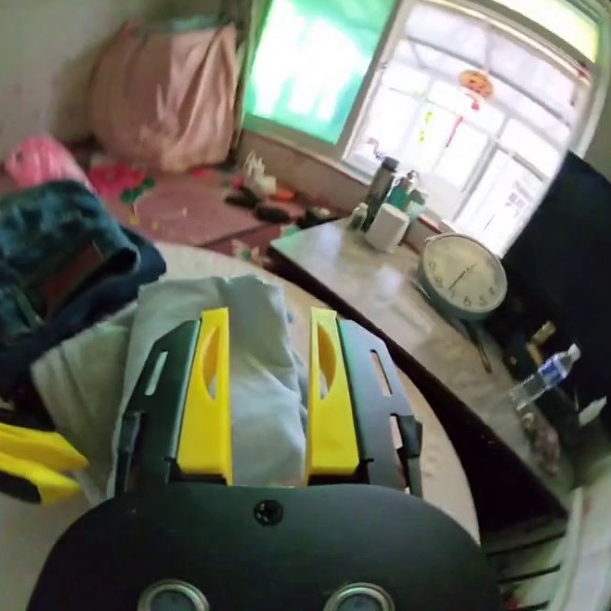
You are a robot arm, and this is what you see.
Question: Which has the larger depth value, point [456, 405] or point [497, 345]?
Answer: Point [497, 345] is further away.

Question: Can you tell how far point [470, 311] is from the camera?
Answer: Estimated at 0.749 m.

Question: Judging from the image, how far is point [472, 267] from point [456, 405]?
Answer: They're about 0.503 m apart.

